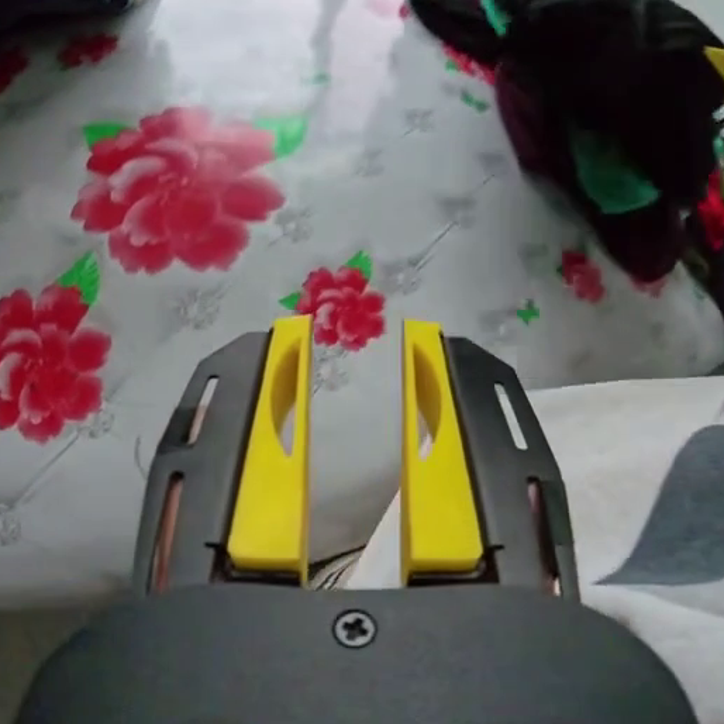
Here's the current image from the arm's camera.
Q1. Tell me the distance between the camera and the spot at (214, 73).
A1. 43.9 cm

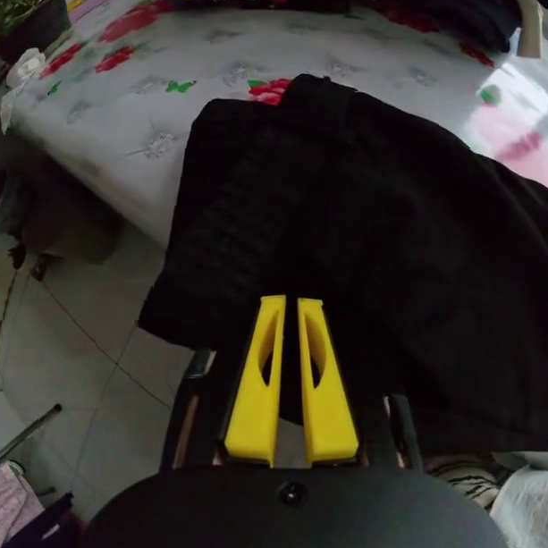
Q2. Tell me the distance between the camera and the spot at (123, 274).
A2. 130.9 cm

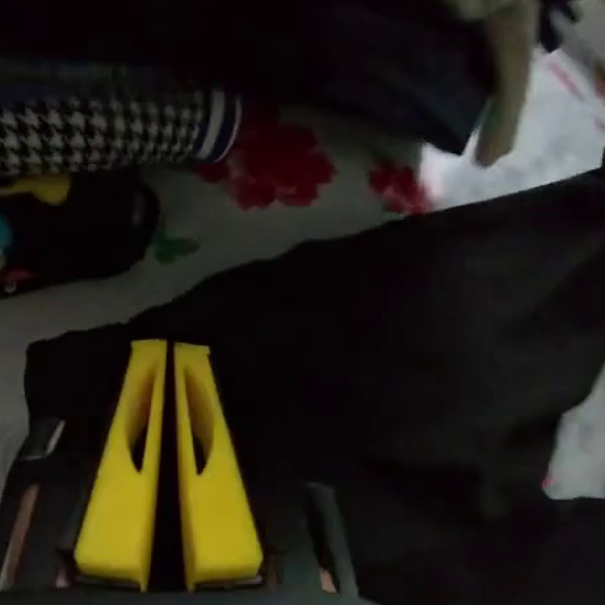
Q3. Tell me the distance between the camera and the spot at (171, 259).
A3. 34.2 cm

